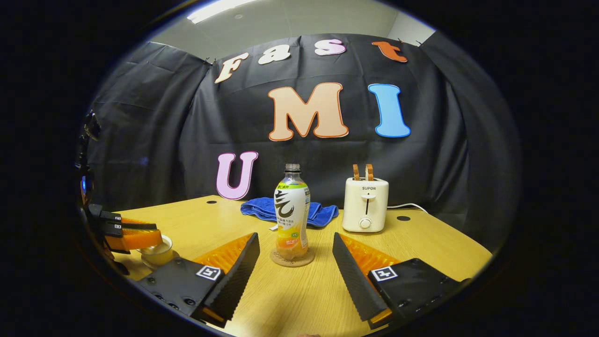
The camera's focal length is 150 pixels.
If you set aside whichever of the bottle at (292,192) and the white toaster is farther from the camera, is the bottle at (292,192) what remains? yes
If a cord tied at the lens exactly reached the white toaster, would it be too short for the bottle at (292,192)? no
